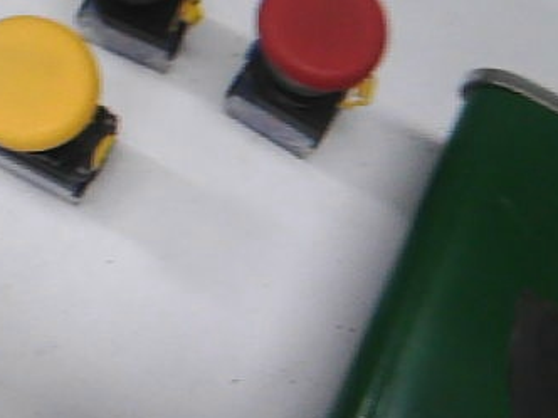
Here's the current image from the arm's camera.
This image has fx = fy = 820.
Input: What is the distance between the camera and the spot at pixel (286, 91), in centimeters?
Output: 25.2
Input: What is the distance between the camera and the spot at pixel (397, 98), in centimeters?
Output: 31.0
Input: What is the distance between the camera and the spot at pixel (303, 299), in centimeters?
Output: 28.9
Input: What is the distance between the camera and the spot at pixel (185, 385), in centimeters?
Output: 27.8
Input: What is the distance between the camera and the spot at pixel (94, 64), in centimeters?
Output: 22.2
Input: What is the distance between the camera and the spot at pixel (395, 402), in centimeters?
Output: 22.0
